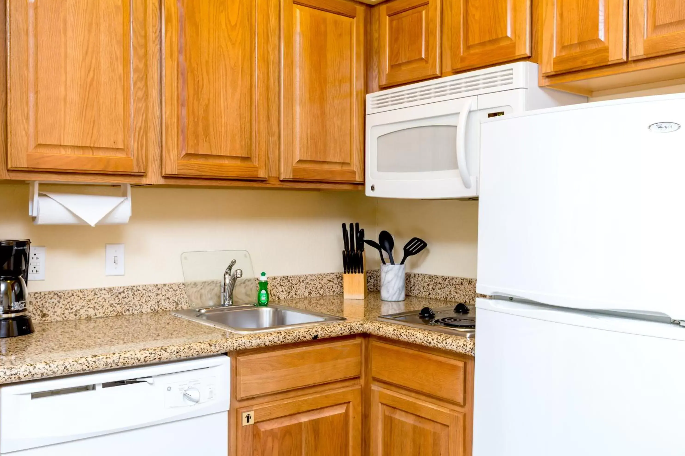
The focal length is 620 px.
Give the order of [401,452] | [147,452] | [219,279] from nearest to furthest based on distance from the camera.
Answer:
1. [147,452]
2. [401,452]
3. [219,279]

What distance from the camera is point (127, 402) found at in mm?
1630

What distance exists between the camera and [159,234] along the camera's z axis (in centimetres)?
234

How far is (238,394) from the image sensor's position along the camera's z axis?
185 cm

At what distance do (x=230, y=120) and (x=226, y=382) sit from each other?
2.91 feet

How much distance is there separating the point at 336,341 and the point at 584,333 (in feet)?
2.87

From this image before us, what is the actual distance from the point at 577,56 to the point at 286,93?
1.01 metres

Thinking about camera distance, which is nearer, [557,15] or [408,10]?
[557,15]

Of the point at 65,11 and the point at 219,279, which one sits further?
the point at 219,279

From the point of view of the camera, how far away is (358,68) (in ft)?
8.07

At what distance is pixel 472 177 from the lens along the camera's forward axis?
2.00 meters

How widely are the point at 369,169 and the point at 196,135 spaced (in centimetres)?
72

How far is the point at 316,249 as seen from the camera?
9.10 ft

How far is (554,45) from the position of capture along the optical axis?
1842 mm

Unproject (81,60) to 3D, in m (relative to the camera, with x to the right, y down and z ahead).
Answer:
(-0.77, -0.50, 1.83)

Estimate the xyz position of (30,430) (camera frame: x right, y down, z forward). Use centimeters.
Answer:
(-76, 49, 150)

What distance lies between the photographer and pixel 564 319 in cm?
148

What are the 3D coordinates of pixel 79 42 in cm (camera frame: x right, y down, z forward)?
(-78, -55, 182)

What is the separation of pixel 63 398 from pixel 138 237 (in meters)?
0.84

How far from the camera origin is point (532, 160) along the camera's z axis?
1.57 meters

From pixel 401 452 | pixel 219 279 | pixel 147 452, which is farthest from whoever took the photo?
pixel 219 279

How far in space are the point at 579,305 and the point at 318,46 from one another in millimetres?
1410

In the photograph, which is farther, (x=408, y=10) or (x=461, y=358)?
(x=408, y=10)
